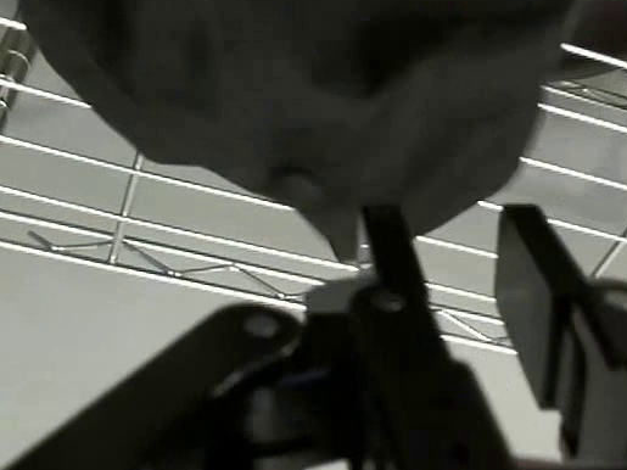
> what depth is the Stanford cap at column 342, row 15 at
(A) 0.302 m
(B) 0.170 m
(A)
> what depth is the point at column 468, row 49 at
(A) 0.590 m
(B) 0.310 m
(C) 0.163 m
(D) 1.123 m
(B)
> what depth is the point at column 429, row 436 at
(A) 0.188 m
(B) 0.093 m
(B)
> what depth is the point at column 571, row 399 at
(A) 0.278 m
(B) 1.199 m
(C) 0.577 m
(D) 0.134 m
(D)
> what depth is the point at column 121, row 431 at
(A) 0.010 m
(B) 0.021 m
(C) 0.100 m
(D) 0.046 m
(C)
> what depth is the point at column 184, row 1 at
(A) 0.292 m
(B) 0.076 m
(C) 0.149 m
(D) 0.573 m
(A)
